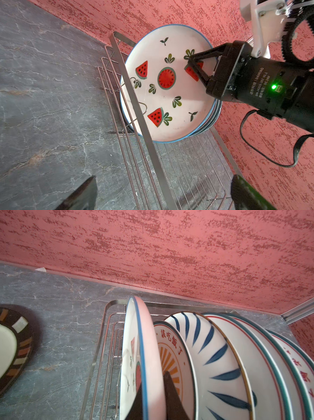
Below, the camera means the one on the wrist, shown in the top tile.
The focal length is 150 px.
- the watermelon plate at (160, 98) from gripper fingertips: 19.9 cm.
